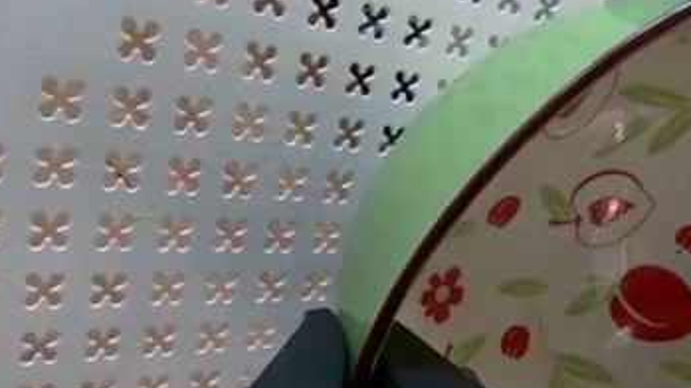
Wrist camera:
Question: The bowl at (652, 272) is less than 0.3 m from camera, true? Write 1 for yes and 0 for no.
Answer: 1

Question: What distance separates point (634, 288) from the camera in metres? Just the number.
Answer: 0.16

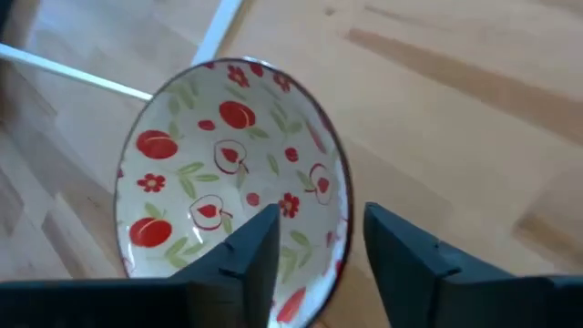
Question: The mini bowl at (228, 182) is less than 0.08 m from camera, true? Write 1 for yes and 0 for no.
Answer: 0

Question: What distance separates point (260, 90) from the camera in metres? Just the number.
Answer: 0.13

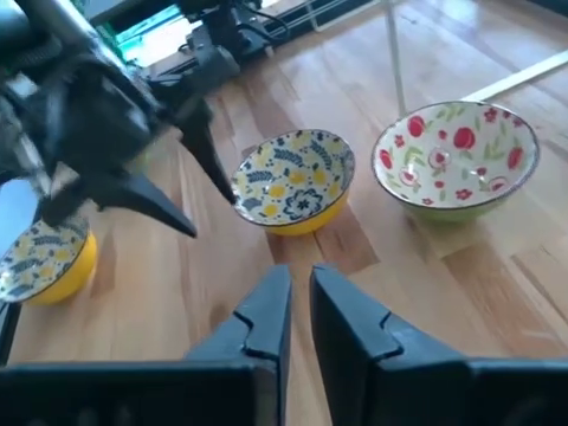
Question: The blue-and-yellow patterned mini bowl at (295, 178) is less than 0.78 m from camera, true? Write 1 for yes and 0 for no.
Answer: 1

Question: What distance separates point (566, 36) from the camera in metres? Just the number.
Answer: 0.44

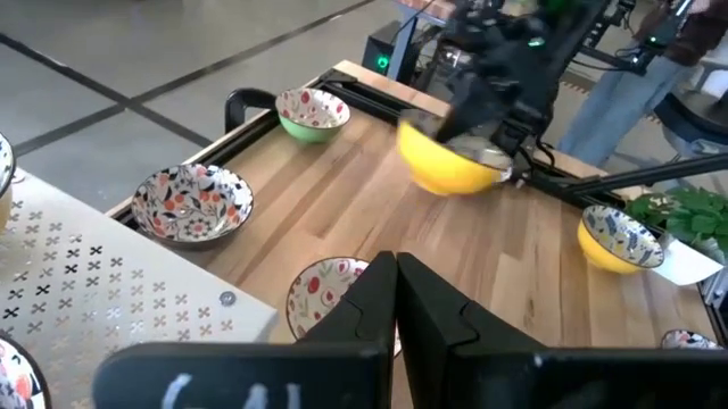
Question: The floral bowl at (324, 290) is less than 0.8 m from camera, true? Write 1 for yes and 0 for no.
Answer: 1

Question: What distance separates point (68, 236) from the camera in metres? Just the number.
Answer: 0.22

